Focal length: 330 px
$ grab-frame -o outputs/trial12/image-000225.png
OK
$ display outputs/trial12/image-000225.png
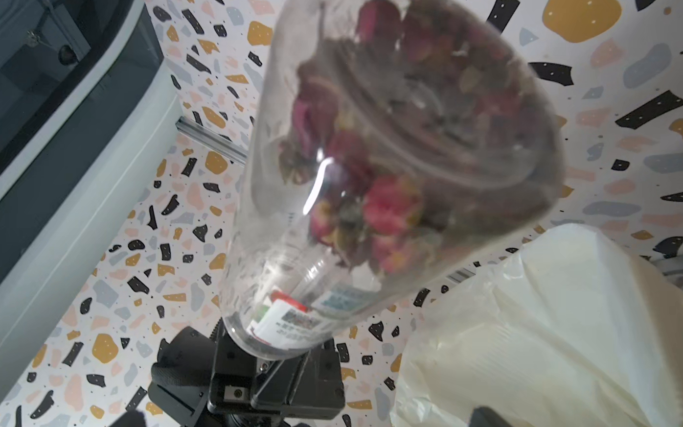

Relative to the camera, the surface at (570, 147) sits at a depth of 46.6 cm.
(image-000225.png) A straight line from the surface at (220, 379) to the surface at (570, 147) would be 49.0 cm long.
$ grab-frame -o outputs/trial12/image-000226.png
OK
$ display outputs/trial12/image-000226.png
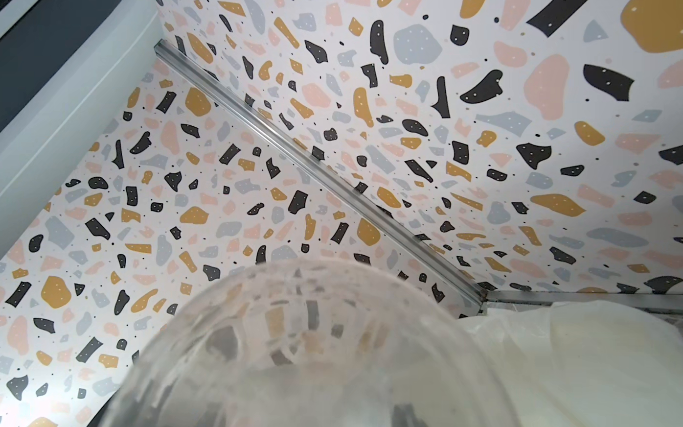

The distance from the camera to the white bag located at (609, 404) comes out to 22.8 cm.
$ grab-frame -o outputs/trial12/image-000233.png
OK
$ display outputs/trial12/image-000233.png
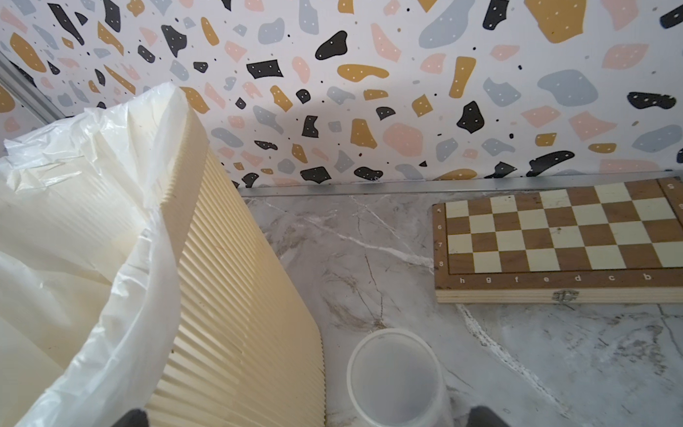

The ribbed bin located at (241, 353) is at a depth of 20.0 cm.
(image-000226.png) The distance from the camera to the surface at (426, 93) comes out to 47.1 cm.
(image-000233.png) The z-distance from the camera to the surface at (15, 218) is 26.6 cm.
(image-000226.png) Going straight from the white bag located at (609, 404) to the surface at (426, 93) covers 36.6 cm.
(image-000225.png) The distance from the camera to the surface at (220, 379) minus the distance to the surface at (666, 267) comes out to -30.0 cm.
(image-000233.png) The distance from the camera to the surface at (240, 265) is 21.9 cm.
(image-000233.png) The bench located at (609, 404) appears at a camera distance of 29.9 cm.
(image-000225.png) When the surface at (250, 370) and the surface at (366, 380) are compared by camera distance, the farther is the surface at (366, 380).
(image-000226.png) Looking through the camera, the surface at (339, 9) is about 44.3 cm away.
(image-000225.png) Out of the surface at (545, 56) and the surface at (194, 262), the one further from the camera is the surface at (194, 262).
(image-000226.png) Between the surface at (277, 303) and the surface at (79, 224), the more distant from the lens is the surface at (79, 224).
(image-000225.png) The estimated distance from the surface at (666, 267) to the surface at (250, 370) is 60.4 cm.
